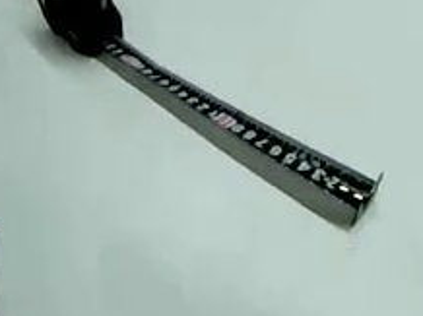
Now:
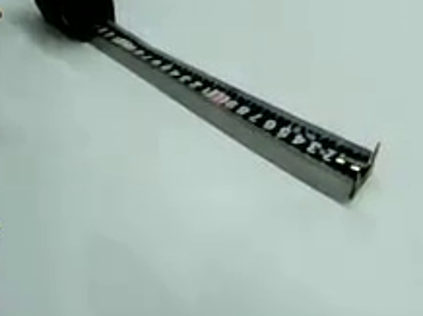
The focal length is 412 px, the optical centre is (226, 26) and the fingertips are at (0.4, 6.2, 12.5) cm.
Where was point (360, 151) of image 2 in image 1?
[363, 180]
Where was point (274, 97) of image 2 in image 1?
[278, 124]
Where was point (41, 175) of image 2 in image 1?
[47, 188]
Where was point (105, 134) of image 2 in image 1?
[112, 152]
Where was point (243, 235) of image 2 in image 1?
[246, 257]
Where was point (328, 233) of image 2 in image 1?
[330, 257]
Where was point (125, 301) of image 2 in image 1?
[128, 314]
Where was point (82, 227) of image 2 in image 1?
[85, 237]
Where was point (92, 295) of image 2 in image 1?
[96, 307]
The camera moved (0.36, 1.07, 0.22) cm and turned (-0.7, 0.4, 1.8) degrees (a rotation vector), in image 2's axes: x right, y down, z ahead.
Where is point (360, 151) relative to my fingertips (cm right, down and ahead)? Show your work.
Same point in image 1: (363, 180)
Lens distortion: too large to triangulate
Depth ≈ 20.2 cm
Right of the camera ≈ 7.1 cm
Down from the camera ≈ 6.6 cm
Offset = (right, down, depth) - fingertips = (7.1, 6.6, 20.2) - (0.4, 6.2, 12.5) = (6.7, 0.4, 7.7) cm
If I closed now, would that point be between the fingertips? no
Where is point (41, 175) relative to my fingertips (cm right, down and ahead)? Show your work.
Same point in image 1: (47, 188)
Lens distortion: too large to triangulate
Depth ≈ 21.3 cm
Right of the camera ≈ -10.8 cm
Down from the camera ≈ 8.7 cm
Offset = (right, down, depth) - fingertips = (-10.8, 8.7, 21.3) - (0.4, 6.2, 12.5) = (-11.2, 2.5, 8.8) cm
If I closed now, would that point be between the fingertips? no
